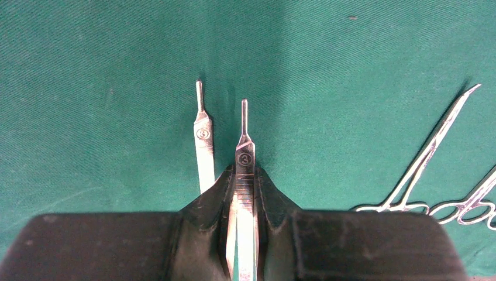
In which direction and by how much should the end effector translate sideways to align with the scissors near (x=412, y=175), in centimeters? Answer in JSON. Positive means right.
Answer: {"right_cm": 11.0}
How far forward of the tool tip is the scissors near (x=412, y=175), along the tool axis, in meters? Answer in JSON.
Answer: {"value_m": 0.006}
